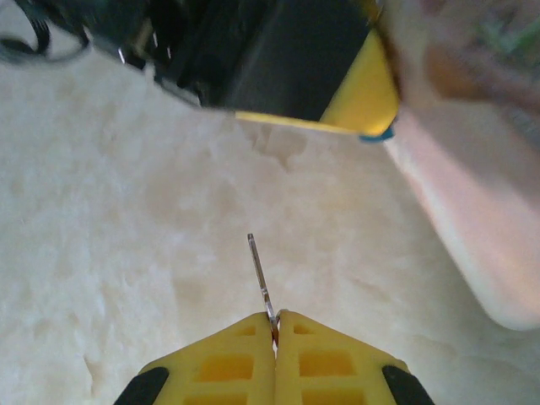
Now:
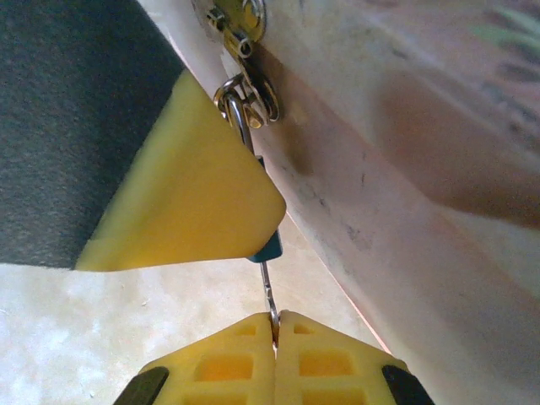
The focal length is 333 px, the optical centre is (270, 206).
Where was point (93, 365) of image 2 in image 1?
[207, 252]
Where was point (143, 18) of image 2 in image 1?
moved
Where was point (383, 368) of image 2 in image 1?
on the gripper
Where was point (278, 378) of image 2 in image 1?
on the gripper
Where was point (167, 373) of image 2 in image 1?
on the gripper
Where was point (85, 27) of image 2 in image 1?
out of view
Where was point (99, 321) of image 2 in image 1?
[207, 223]
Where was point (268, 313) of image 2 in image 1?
on the gripper
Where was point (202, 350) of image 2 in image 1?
on the gripper
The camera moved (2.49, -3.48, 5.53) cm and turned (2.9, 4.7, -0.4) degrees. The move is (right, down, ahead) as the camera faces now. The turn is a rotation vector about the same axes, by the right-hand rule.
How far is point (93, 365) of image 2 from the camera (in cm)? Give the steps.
In image 1: (207, 252)
Lens distortion: small
With the camera's turn undone = (207, 252) rotated by (-2.9, -4.7, 0.4) degrees = (177, 270)
Parallax in y = 270 - 365 = -95 px
Pixels from centre = 270 - 206 = 64 px
Depth = (focal length * move down - pixels from centre * move ahead) / parallax = (333 * (-3.48) - 64 * 5.53) / (-95) = (-1158.84 - 353.92) / (-95) = -1512.76 / (-95) = 15.9 cm
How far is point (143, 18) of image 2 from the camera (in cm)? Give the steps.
In image 1: it moved, so can't triangulate
Depth by eye: about 4.6 cm
